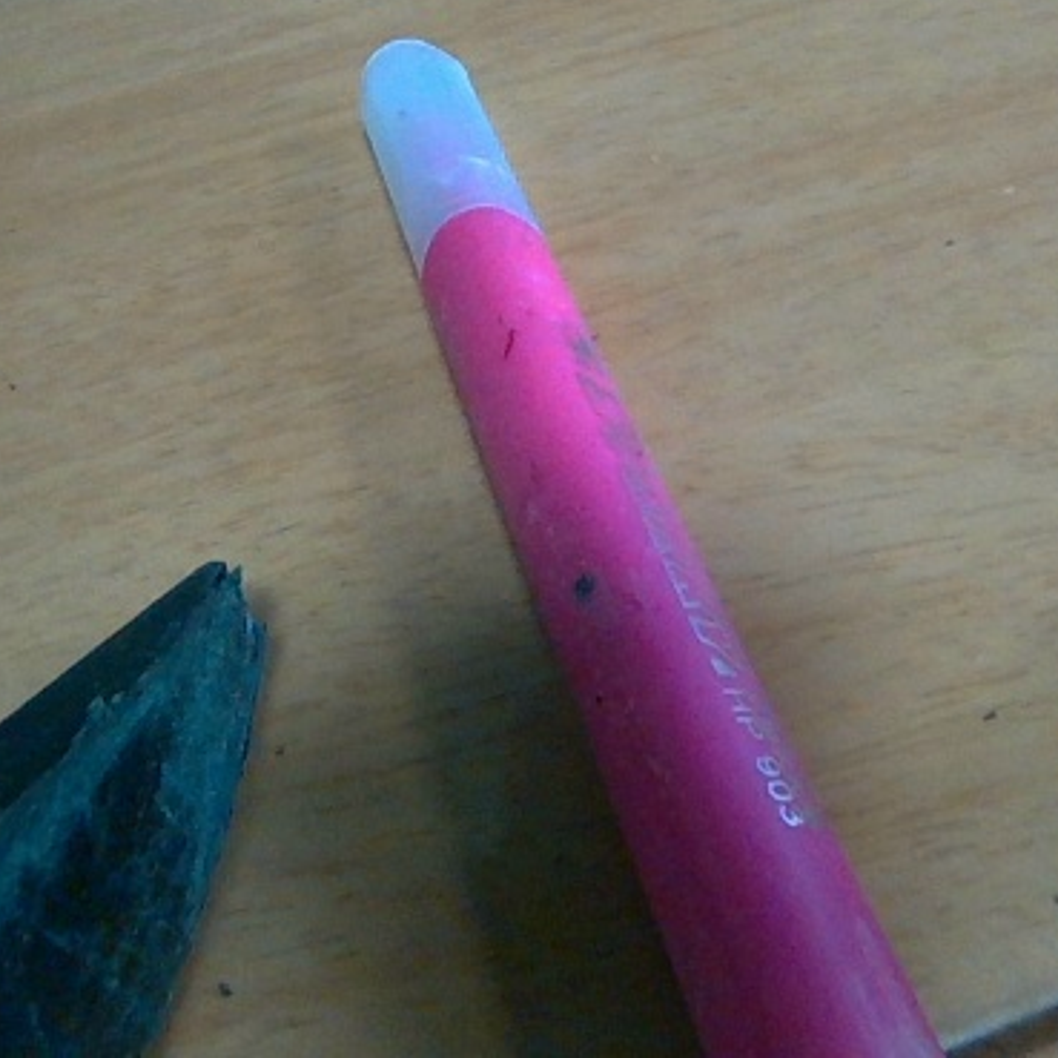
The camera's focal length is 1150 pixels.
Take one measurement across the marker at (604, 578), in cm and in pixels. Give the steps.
True size ≈ 1.5 cm
Endpoints: (537, 611), (689, 537)
Apparent size = √((689 − 537)² + (611 − 537)²) = 169 px
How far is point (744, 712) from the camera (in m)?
0.091
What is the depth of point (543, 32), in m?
0.176
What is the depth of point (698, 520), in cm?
11.8
